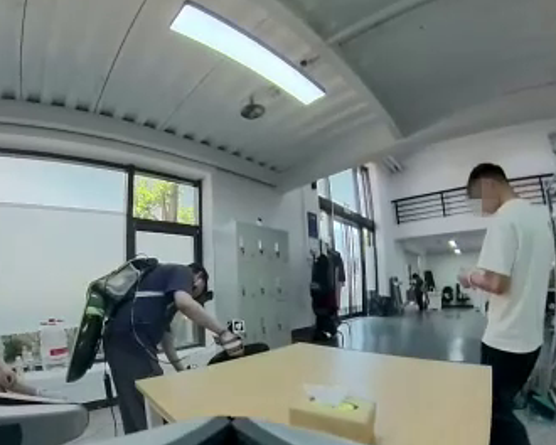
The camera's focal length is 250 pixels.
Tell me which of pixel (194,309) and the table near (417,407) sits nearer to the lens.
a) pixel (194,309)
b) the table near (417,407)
b)
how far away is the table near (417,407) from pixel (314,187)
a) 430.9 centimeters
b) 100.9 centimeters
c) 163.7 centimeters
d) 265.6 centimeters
a)
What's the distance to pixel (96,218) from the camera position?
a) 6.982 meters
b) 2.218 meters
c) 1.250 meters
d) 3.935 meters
b)
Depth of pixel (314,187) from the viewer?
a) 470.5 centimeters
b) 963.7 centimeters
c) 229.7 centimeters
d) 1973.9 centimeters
a)
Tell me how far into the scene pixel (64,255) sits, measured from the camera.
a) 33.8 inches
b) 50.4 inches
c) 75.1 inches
c)
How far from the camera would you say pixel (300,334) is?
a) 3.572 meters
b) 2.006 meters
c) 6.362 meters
a)
